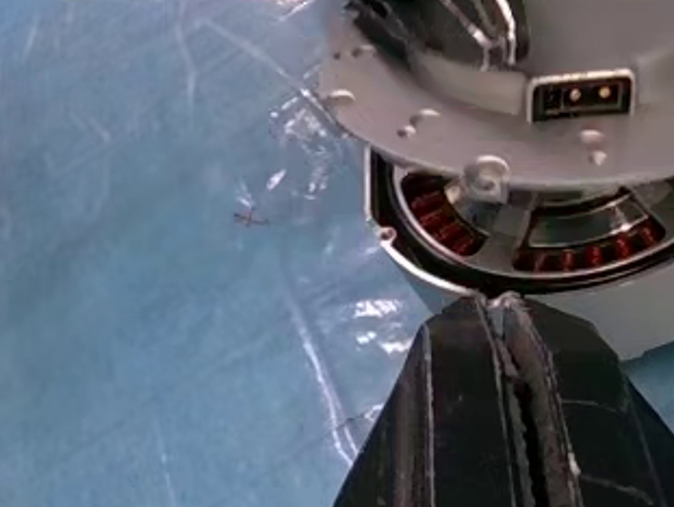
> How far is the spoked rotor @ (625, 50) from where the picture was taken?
0.135 m, roughly.
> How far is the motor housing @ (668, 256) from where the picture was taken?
0.145 m, roughly.
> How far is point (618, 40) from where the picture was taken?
0.137 m, roughly.
